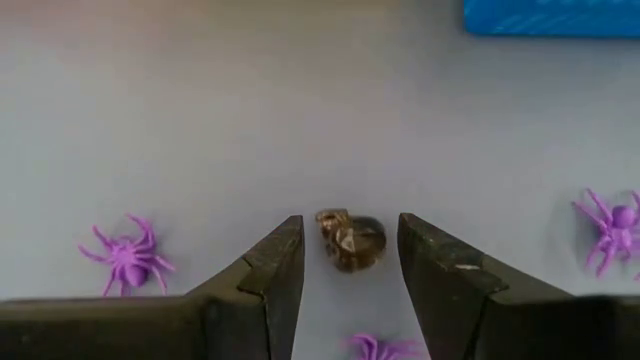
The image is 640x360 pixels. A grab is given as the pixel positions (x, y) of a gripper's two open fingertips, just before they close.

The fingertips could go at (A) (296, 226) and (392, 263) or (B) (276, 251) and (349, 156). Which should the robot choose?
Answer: A

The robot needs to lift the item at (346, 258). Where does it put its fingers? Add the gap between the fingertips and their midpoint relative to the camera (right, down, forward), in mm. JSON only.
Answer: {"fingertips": [[308, 281], [389, 191]], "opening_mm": 43, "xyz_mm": [11, 20, 118]}

